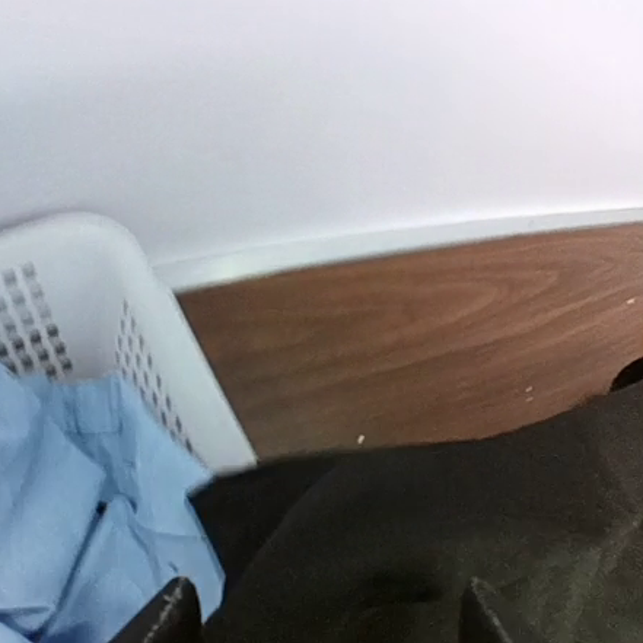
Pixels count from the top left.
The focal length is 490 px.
**Question:** i need the depth for the basket near (150, 318)
Use a full sentence.
**Answer:** The estimated depth of the basket near (150, 318) from the camera is 19.7 centimeters.

**Question:** If the gripper were to line up with the basket near (150, 318), would it shift left or right? Use a full sentence.
**Answer:** Relative to my fingers, the basket near (150, 318) is on my left.

**Question:** In the wrist cam, what up/down offset separates the end effector's pointing axis from the basket near (150, 318)? Use a full sentence.
**Answer:** Looking through the wrist camera, the vertical separation between the gripper's forward line and the basket near (150, 318) is 1.8 centimeters up.

